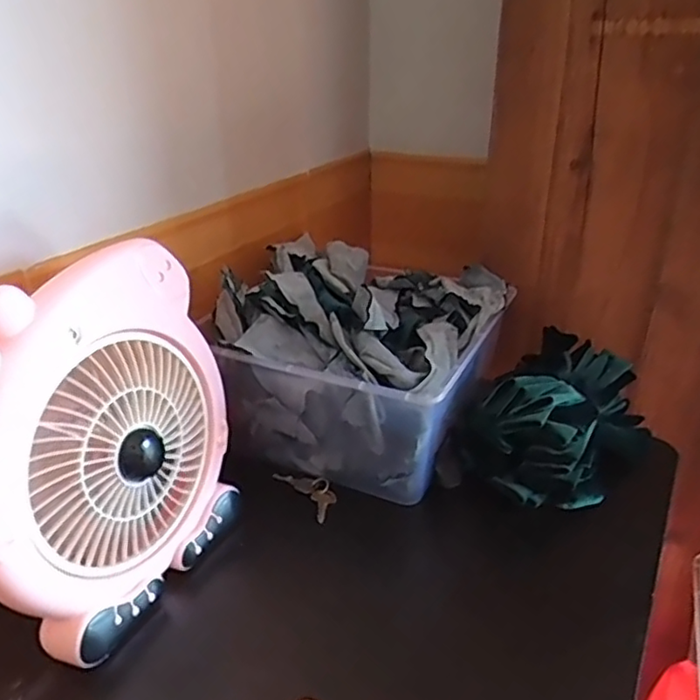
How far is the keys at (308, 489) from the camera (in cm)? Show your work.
Edges: (274, 473), (323, 523)
True size: about 7.4 cm
Size in pixels = sqrt((323 - 274)^2 + (523 - 473)^2) = 70 px
Focal length: about 630 px
Distance = focal length * true size / size in pixels = 630 * 7.4 / 70 = 66.6 cm
